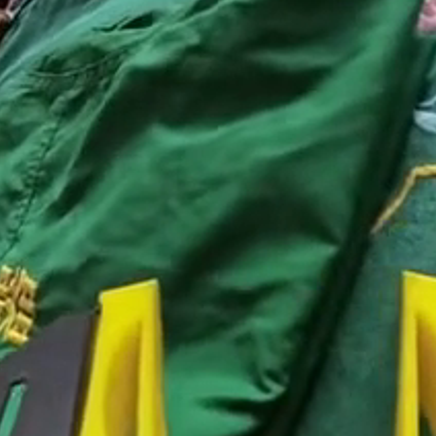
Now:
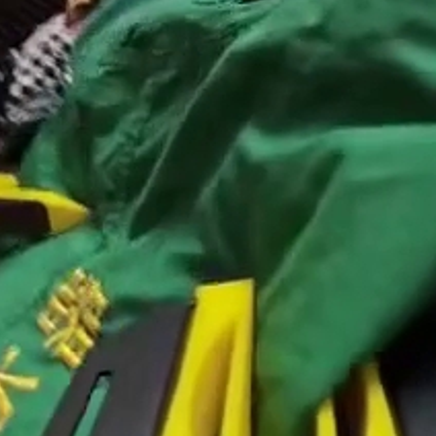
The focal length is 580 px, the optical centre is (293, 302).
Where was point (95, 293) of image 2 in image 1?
[25, 280]
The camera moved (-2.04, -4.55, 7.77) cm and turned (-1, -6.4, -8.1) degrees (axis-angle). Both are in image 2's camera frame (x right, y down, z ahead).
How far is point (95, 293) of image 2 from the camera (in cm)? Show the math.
Match in image 1: (25, 280)
Lens distortion: too large to triangulate
Estimated depth ≈ 36.2 cm
